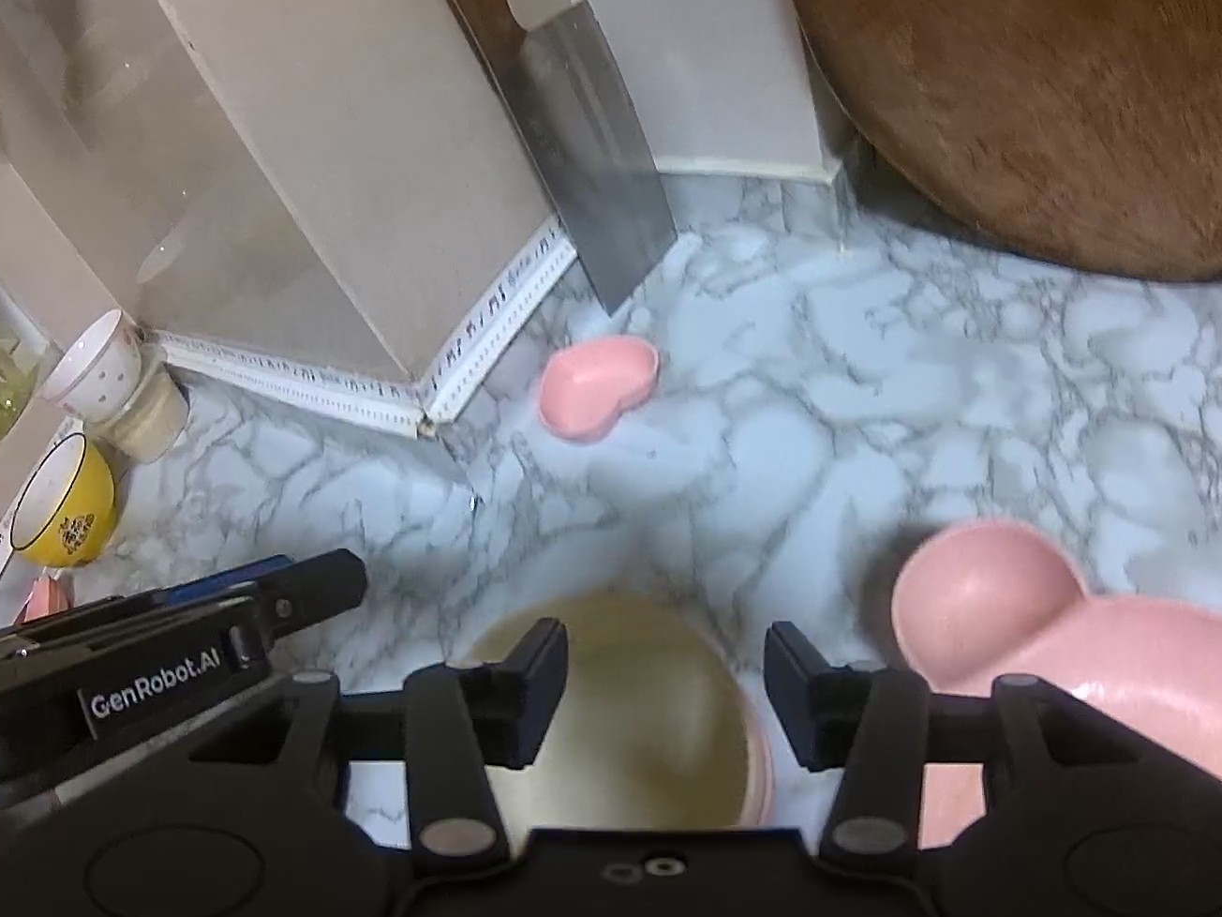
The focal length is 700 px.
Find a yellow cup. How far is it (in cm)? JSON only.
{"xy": [65, 509], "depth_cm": 43.5}
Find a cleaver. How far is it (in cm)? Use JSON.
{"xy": [559, 82], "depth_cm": 36.4}
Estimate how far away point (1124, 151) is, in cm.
30.1
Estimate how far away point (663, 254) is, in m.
0.49
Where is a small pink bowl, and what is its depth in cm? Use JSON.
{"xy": [601, 379], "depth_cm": 42.4}
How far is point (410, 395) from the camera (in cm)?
37.3
